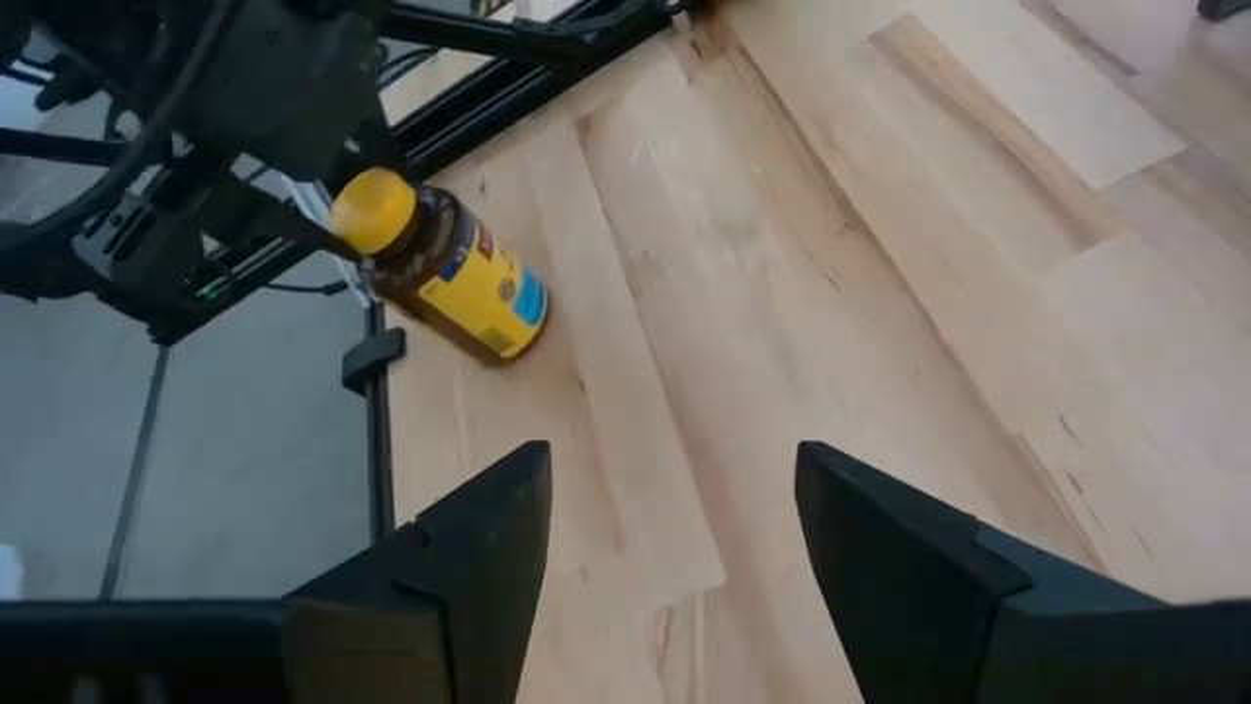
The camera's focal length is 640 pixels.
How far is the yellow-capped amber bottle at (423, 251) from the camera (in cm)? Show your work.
Real size: about 14.1 cm
Endpoints: (353, 183), (525, 350)
Apparent size = sqrt((525 - 353)^2 + (350 - 183)^2) = 240 px
Depth = focal length * real size / apparent size = 640 * 14.1 / 240 = 37.6 cm
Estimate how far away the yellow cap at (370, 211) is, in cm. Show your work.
Real size: about 4.3 cm
Endpoints: (344, 238), (402, 180)
Apparent size = sqrt((402 - 344)^2 + (238 - 180)^2) = 82 px
Depth = focal length * real size / apparent size = 640 * 4.3 / 82 = 33.6 cm
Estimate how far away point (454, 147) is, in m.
0.552
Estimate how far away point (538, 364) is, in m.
0.411
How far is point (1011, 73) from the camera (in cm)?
34.9
